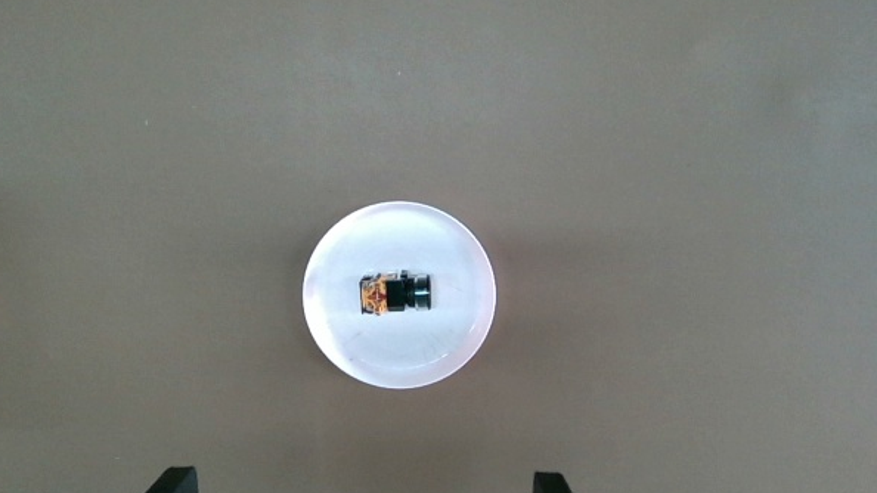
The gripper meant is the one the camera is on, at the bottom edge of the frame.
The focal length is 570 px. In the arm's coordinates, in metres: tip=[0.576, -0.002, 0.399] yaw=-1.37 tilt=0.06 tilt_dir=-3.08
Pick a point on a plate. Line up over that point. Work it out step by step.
Plate: at (409, 349)
Where the gripper would land: (396, 266)
Offset right in the image ~ 0.012 m
Offset up in the image ~ -0.083 m
Image right, in the arm's axes = (cos(yaw), sin(yaw)) = (cos(-1.37), sin(-1.37)) = (0.199, -0.980)
Image up, in the arm's axes = (-sin(yaw), cos(yaw)) = (0.980, 0.199)
Move = offset right * image right + offset up * image up = 0.012 * (0.199, -0.980) + (-0.083) * (0.980, 0.199) = (-0.079, -0.028) m
Goal = tip + move = (0.576, -0.002) + (-0.079, -0.028) = (0.497, -0.030) m
Length of the move = sqrt((-0.079)**2 + (-0.028)**2) = 0.084 m
Lined up before moving (within 0.02 m)? 0.084 >= 0.02, so no
